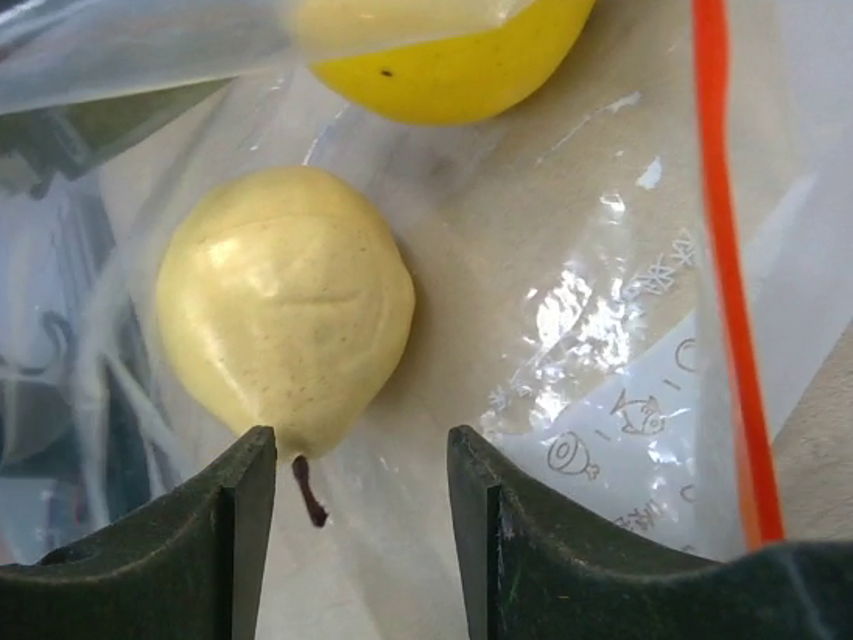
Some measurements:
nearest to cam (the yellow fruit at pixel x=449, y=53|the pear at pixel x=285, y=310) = the yellow fruit
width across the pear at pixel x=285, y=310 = 7.0 cm
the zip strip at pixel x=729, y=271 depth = 12.5 cm
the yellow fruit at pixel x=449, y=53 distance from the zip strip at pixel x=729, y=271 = 7.5 cm
